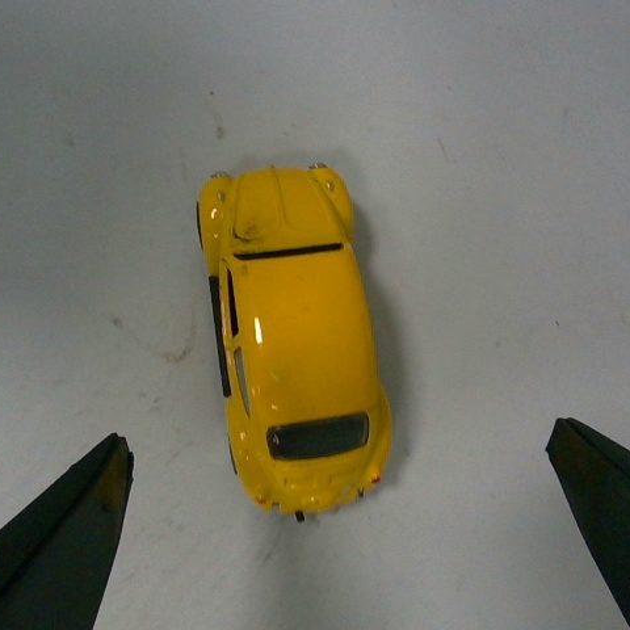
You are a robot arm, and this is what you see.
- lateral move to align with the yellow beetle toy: 0.004 metres left
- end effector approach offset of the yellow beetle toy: 0.035 metres
